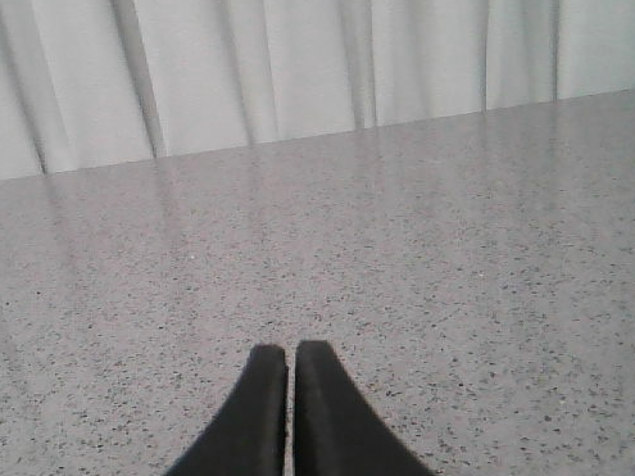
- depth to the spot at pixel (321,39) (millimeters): 707
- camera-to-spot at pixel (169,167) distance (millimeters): 684
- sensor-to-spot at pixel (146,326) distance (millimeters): 373
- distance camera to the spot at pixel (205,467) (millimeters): 76
